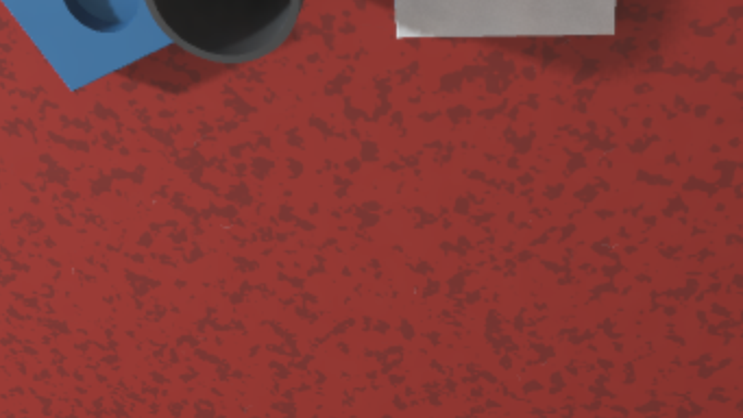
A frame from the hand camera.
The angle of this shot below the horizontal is 52°.
